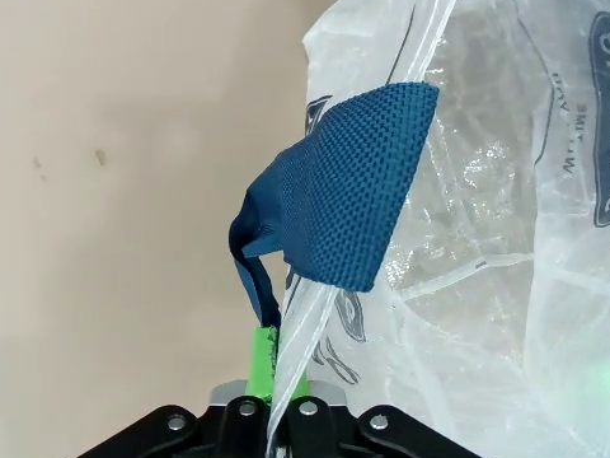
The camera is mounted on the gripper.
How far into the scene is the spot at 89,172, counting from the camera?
0.341 m.
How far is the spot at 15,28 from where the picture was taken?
0.306 m.
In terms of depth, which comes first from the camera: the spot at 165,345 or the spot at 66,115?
The spot at 66,115.
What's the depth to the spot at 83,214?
0.346 m.
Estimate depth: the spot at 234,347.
0.386 m.
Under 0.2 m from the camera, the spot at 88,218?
No.
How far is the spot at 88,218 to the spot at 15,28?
0.177 m.
